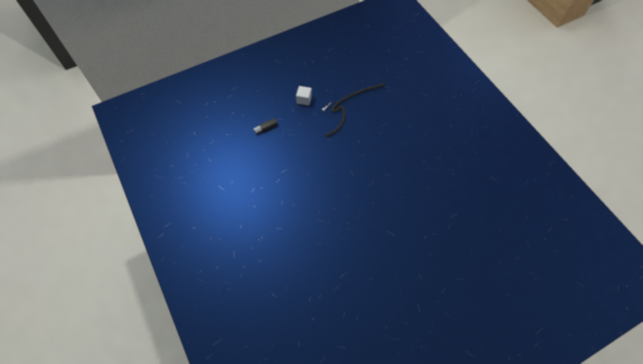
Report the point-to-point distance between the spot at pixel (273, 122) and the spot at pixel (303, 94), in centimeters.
Approximately 9 cm
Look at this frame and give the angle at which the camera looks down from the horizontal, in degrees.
Approximately 62°
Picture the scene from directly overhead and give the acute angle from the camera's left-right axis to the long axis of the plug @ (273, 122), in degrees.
Approximately 30°
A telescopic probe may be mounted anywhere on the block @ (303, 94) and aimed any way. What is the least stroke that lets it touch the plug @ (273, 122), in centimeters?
Approximately 7 cm
